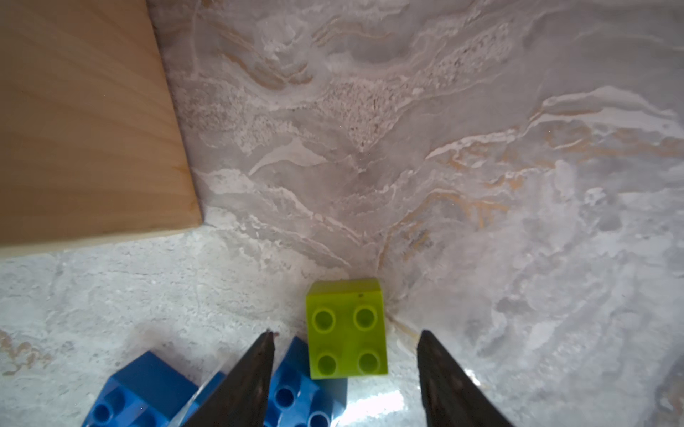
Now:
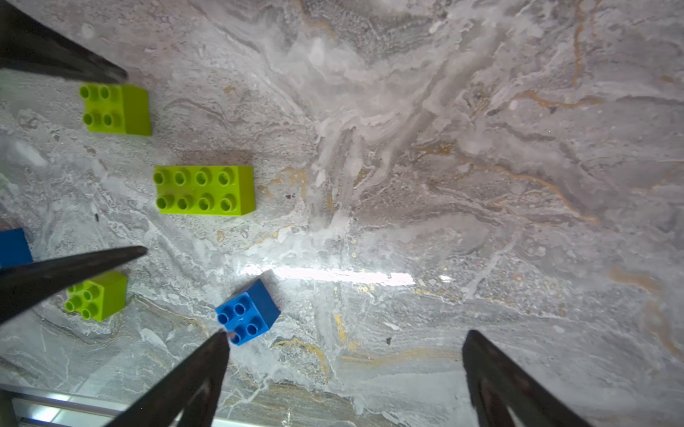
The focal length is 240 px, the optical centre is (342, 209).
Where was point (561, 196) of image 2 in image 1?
out of view
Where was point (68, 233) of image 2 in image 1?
out of view
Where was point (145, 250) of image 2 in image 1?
moved
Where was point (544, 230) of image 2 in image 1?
out of view
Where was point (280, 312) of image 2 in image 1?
out of view
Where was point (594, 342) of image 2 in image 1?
out of view
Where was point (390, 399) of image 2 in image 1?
out of view
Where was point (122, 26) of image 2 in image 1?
out of view
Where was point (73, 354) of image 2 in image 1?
out of view
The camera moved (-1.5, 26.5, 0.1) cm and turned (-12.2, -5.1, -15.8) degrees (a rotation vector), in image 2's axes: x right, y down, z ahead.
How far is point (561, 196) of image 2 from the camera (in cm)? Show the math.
In image 1: out of view, so can't triangulate
Depth by eye ≈ 14.7 cm
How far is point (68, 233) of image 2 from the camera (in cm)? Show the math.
In image 1: out of view, so can't triangulate
Depth by eye ≈ 21.4 cm
